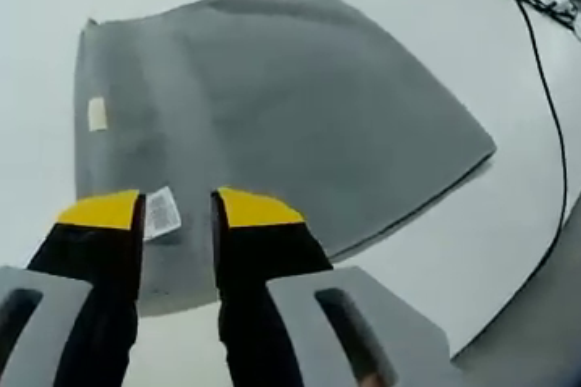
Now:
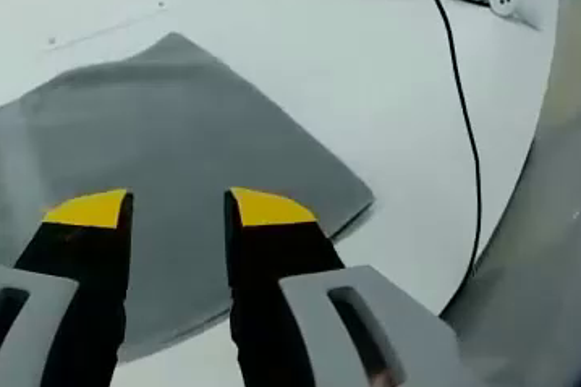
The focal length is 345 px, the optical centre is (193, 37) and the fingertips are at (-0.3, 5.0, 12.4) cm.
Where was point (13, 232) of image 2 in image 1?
[156, 137]
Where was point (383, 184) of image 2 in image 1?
[501, 139]
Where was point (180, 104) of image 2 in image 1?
[328, 43]
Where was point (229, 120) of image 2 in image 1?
[375, 63]
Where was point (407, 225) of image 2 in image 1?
[516, 181]
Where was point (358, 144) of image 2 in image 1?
[481, 104]
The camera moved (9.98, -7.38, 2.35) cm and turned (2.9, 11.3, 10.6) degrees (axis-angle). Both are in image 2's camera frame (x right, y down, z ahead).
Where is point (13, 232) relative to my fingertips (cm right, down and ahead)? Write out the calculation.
Match in image 1: (156, 137)
Lens distortion: too large to triangulate
Depth by eye: about 24.9 cm
Right of the camera: about -16.7 cm
Down from the camera: about 18.0 cm
Offset = (right, down, depth) - fingertips = (-16.7, 18.0, 24.9) - (-0.3, 5.0, 12.4) = (-16.4, 13.0, 12.5) cm
Between the fingers? no
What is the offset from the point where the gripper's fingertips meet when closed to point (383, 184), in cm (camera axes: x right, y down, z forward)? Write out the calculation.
Match in image 1: (501, 139)
Lens distortion: too large to triangulate
Depth by eye: about 26.6 cm
Right of the camera: about 17.8 cm
Down from the camera: about 13.8 cm
Offset = (right, down, depth) - fingertips = (17.8, 13.8, 26.6) - (-0.3, 5.0, 12.4) = (18.1, 8.8, 14.2) cm
Between the fingers? no
